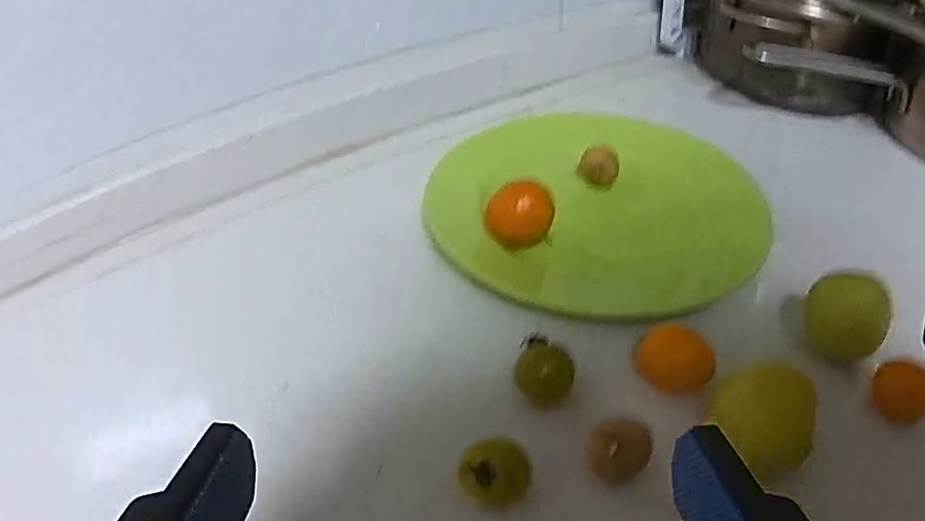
<question>If the camera turned away from the yellow-green fruit at (764, 408) by mistake, from which edge of the view would the yellow-green fruit at (764, 408) leave, right or left?</question>
<answer>right</answer>
<question>If this photo were rotated 180 degrees, would the green plate at (684, 227) end up left of centre?</question>
<answer>yes</answer>
<question>If I nudge the green tomato-like fruit at (496, 473) closer to the yellow-green fruit at (764, 408), which way does it travel in the photo, right or left?</question>
<answer>right</answer>
<question>With the least rotation, the arm should get the green plate at (684, 227) off the edge of the image. Should the camera yaw right or left?</question>
<answer>left</answer>
